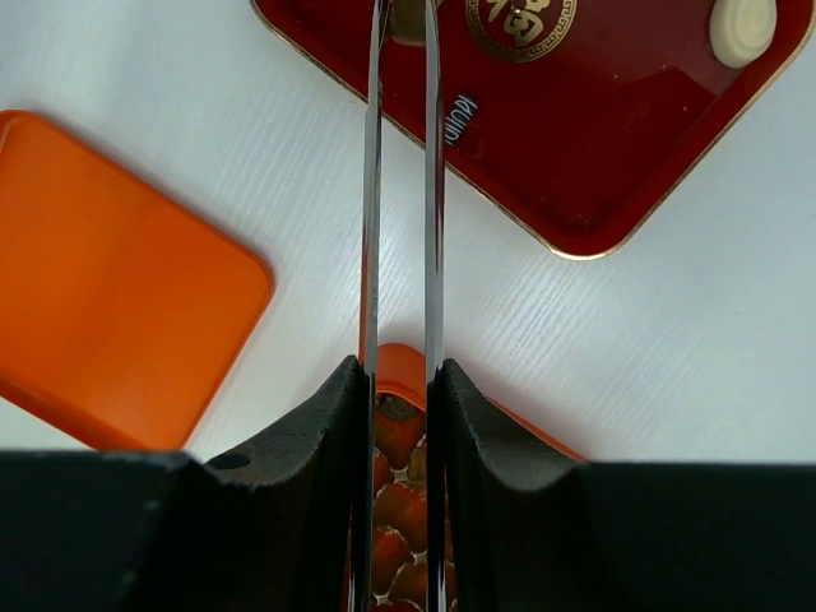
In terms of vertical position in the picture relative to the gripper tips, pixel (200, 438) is further down.
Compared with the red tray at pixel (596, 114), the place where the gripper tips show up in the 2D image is lower.
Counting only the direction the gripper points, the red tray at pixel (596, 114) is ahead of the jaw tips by 16.4 centimeters.
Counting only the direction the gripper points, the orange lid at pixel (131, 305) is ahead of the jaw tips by 12.0 centimeters.
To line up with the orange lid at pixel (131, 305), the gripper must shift left.
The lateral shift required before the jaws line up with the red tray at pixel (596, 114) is 10.0 centimeters right.
